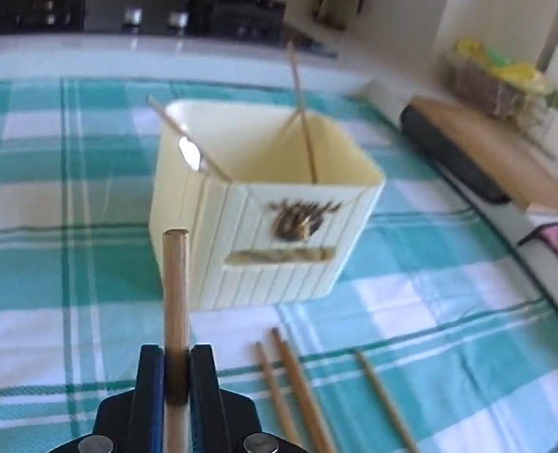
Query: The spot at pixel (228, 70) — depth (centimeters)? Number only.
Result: 71.9
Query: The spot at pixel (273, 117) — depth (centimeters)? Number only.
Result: 40.5
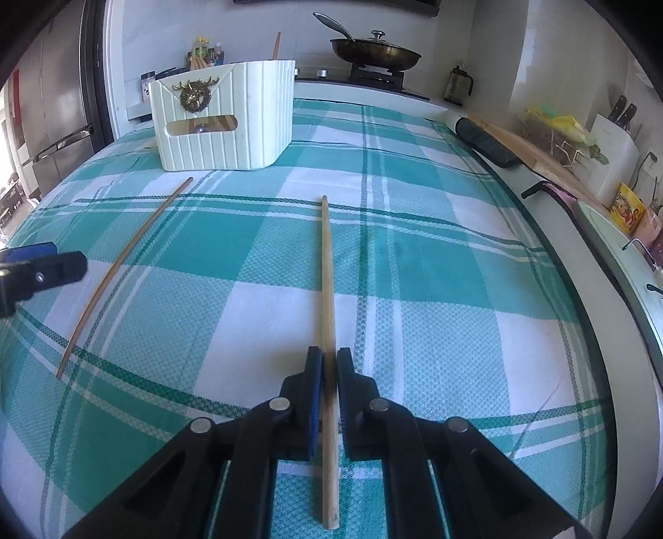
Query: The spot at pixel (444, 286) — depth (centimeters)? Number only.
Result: 16.7
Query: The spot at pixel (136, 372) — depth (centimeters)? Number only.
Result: 10.6
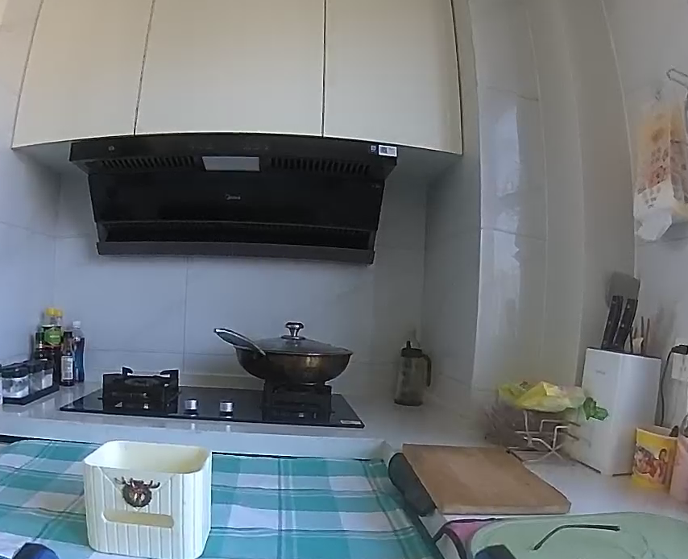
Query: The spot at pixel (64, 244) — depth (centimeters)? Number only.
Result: 152.8
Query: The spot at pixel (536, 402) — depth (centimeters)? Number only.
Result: 96.9
